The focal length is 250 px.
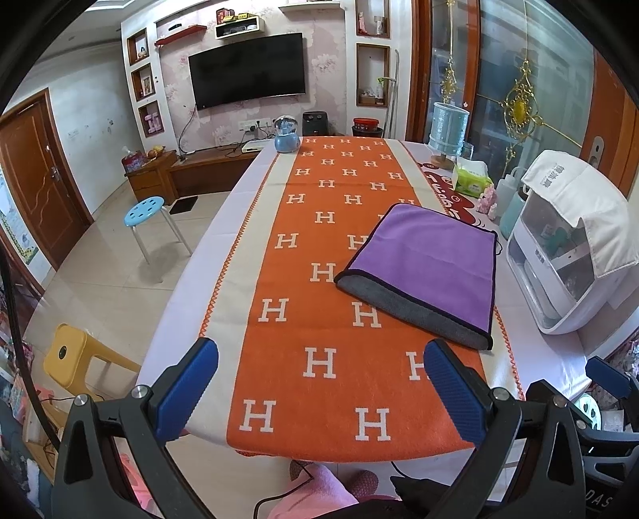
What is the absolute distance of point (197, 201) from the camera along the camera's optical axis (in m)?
2.159

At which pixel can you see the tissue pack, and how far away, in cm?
(471, 179), 62.2 cm

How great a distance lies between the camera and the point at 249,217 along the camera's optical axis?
1.918ft

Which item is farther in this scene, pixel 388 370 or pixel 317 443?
pixel 388 370

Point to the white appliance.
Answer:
(567, 255)

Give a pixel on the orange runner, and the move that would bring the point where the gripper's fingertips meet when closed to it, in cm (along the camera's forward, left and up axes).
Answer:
[320,279], offset (31.0, -0.4, 1.8)

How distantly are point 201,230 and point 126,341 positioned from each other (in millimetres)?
1066

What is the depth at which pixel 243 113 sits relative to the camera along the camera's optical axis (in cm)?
198.6

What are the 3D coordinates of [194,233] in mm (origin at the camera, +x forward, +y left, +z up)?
(1807, 1007, 301)

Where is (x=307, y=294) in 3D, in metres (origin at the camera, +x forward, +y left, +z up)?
(0.419, 0.018, -0.041)

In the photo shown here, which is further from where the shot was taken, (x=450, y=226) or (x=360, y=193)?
(x=360, y=193)

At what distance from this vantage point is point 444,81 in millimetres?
959

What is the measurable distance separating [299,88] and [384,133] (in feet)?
2.888

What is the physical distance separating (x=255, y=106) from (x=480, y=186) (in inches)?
85.84

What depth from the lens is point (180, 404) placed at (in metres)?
0.071

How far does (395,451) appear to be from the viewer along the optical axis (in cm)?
23.7

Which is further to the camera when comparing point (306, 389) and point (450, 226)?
point (450, 226)

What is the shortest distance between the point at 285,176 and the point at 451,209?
1.676 ft

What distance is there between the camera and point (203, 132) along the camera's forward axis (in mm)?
2103

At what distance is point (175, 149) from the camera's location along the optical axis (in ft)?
6.998
